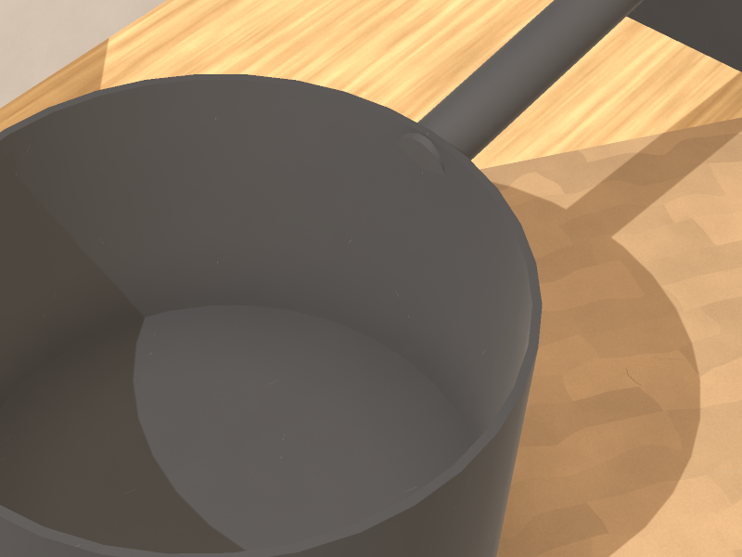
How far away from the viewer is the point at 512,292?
524mm

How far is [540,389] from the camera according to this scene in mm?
619

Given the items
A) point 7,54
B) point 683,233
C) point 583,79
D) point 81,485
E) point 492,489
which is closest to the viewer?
point 492,489

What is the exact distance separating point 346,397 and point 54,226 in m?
0.124

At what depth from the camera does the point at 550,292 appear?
65.4 cm

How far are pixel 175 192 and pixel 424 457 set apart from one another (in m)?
0.132

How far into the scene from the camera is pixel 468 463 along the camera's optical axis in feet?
1.477

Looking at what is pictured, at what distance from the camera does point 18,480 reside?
1.895 feet

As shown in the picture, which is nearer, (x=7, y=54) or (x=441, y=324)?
(x=441, y=324)

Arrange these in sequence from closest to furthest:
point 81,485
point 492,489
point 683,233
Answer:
point 492,489
point 81,485
point 683,233

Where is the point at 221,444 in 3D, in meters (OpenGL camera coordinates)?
(-0.054, -0.060, -0.591)

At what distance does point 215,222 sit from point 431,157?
102mm

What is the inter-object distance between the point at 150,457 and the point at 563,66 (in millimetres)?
202

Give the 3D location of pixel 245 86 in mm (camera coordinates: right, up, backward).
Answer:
(-43, 66, -563)

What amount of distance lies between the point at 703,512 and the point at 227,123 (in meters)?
0.218

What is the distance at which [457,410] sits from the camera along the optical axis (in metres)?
0.605

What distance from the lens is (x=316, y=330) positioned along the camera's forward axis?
2.070ft

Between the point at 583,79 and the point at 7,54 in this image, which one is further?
the point at 7,54

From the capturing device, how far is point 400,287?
1.967 ft

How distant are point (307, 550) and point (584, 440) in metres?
0.199

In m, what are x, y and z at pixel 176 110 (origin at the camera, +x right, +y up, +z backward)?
(-0.068, 0.058, -0.567)

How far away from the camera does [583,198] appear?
69.3 centimetres

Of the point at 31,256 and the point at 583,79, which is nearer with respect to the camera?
the point at 31,256
